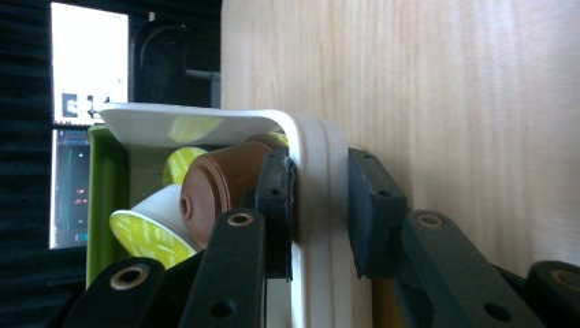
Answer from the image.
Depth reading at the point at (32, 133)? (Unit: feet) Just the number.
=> 5.0
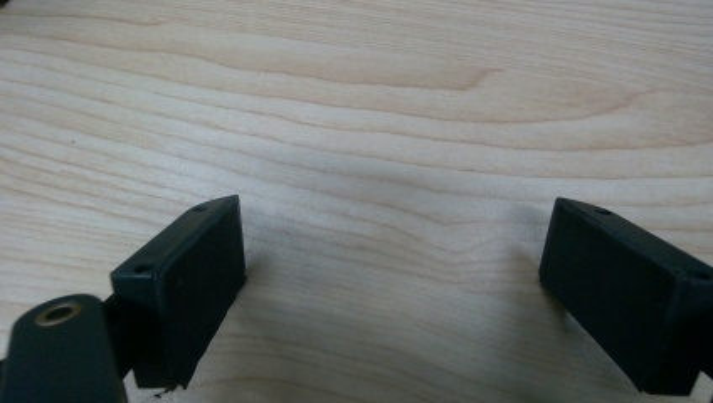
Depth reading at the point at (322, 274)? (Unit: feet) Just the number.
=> 0.3
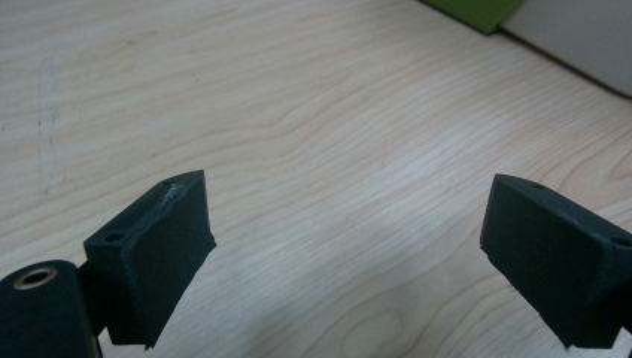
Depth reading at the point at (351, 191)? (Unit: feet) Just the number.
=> 0.5
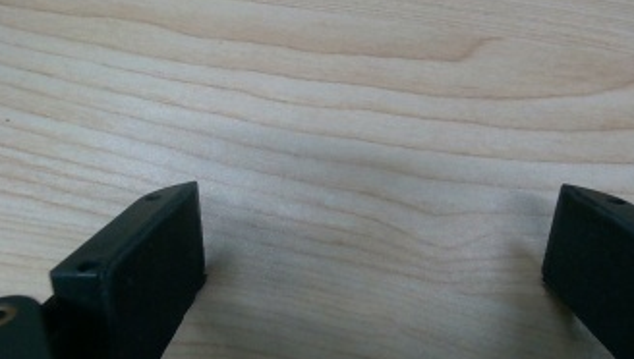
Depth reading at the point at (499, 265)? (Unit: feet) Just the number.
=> 0.3
